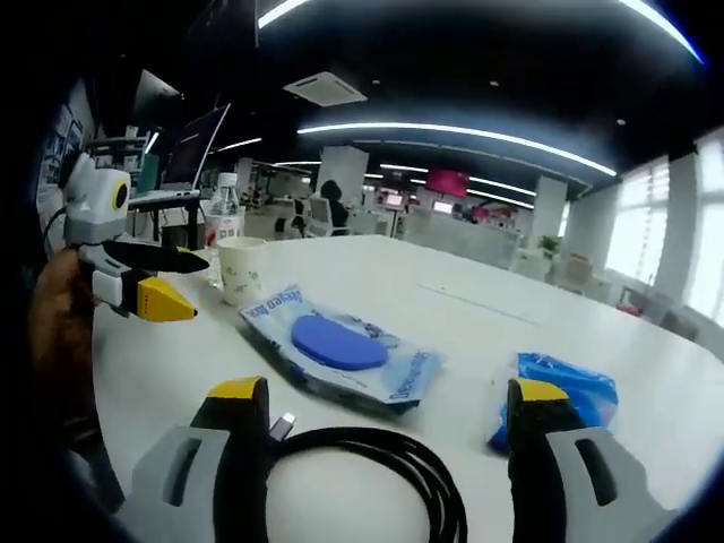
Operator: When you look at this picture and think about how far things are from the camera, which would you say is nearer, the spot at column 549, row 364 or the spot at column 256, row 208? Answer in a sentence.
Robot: That's the spot at column 549, row 364.
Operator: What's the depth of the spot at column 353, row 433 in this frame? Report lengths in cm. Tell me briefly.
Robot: Approximately 14.3 cm.
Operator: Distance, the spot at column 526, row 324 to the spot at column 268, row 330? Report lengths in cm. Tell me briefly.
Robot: Roughly 44.4 cm.
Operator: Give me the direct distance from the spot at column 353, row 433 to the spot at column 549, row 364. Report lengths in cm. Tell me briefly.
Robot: Around 17.6 cm.
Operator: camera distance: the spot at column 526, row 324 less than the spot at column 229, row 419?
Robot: Nope.
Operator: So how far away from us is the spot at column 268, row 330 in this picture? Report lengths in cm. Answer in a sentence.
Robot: I'd say 22.1 cm.
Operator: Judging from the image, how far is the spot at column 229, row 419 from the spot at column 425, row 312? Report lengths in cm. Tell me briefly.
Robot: About 35.1 cm, straight-line.
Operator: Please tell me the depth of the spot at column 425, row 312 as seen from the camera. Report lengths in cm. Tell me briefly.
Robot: Close to 39.1 cm.
